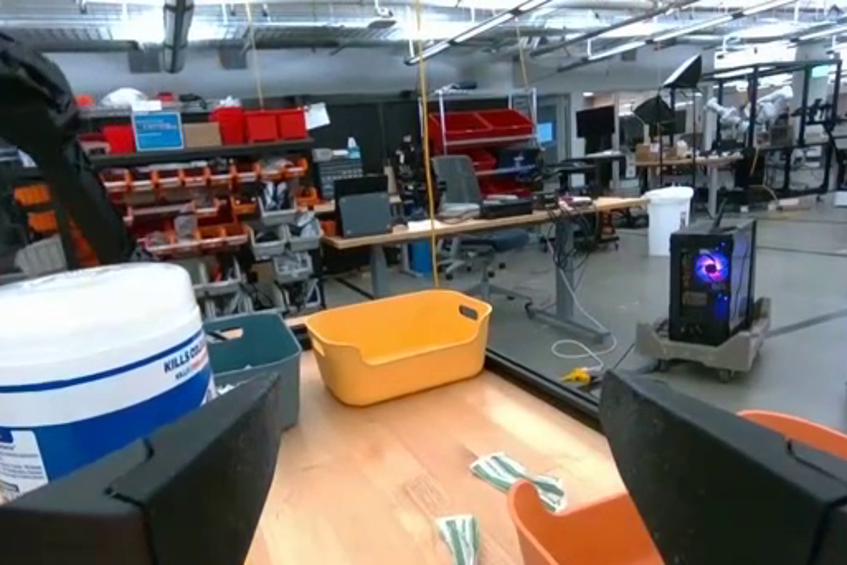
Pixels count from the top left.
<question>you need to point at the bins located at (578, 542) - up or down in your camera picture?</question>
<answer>Down.</answer>
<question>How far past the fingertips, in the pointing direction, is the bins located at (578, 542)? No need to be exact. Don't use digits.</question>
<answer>Fourteen centimetres.</answer>
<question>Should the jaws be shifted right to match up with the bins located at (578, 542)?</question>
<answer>Yep.</answer>
